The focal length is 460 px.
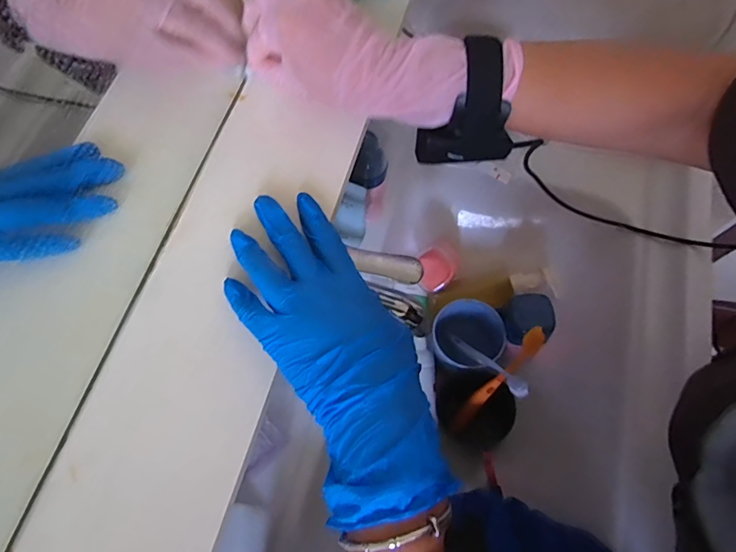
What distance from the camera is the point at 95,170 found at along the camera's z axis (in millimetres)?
313

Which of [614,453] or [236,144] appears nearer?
[236,144]

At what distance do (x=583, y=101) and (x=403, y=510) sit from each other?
26.6cm

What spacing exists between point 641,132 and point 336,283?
220mm

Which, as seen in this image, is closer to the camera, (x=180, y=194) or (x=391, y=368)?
(x=391, y=368)

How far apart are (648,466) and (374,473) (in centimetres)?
38.3

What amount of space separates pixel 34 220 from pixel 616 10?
59.1 cm

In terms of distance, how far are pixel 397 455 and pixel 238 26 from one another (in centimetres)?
30.7

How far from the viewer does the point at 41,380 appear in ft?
0.97

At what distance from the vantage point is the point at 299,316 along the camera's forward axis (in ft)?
0.80

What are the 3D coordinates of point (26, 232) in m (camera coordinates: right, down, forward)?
(-0.216, -0.028, 0.289)

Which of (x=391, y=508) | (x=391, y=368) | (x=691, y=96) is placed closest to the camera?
(x=391, y=508)

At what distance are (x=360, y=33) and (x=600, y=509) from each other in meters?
0.49

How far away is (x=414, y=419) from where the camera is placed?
0.22m

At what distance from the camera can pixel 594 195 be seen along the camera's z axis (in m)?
0.56

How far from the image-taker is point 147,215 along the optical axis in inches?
12.18

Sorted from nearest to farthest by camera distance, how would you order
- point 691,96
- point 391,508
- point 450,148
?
1. point 391,508
2. point 691,96
3. point 450,148

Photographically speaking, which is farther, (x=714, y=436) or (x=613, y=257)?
(x=613, y=257)

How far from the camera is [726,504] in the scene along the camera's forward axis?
0.28m

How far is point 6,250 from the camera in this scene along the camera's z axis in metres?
0.28

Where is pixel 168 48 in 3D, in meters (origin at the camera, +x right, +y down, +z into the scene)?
(-0.139, -0.159, 0.318)

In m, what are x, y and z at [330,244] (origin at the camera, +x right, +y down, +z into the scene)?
(-0.023, -0.019, 0.281)

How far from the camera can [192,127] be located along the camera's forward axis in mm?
334
